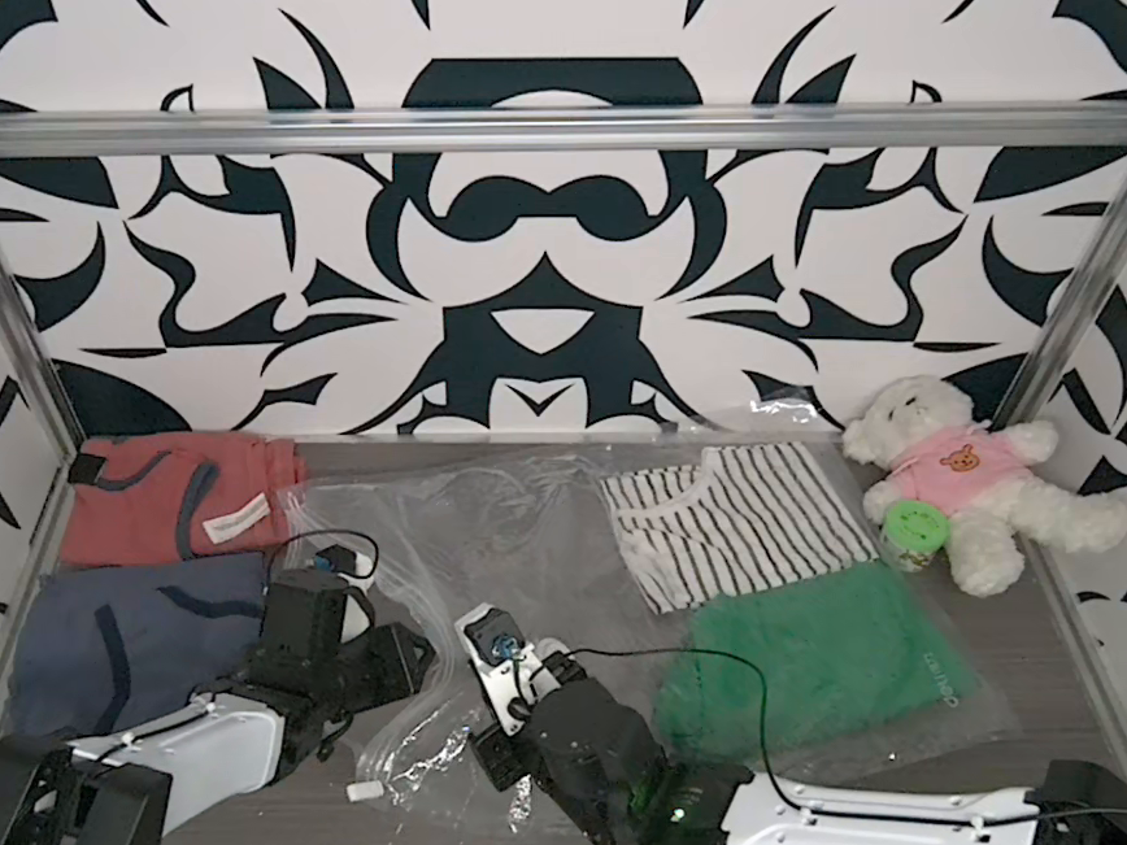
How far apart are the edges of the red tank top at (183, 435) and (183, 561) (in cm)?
17.7
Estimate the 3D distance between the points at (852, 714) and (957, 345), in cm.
48.3
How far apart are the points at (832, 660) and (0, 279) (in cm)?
96.5
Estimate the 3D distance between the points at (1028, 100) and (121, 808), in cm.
99.1
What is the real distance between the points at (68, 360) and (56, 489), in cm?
17.5
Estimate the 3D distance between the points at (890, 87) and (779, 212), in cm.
15.3
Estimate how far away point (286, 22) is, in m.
0.875
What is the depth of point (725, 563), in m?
1.090
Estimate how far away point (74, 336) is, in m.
1.139
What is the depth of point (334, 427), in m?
1.243
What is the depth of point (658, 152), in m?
0.983
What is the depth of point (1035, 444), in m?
1.096
